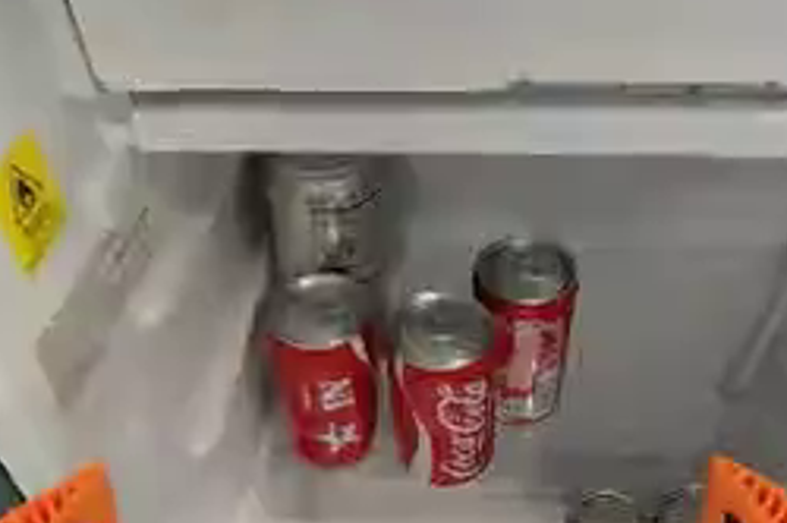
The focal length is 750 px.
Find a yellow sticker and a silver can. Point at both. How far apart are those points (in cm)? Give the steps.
Yellow sticker: at (26, 203), depth ≈ 22.0 cm
Silver can: at (325, 218), depth ≈ 40.3 cm
Gap across the image ≈ 7.0 cm
Depth gap = 40.3 - 22.0 = 18.3 cm
Straight-line distance = sqrt(gap across the image^2 + depth gap^2) = sqrt(7.0^2 + 18.3^2) = 19.6 cm
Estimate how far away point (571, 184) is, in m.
0.550
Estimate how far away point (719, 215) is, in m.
0.557
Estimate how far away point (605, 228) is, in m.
0.572
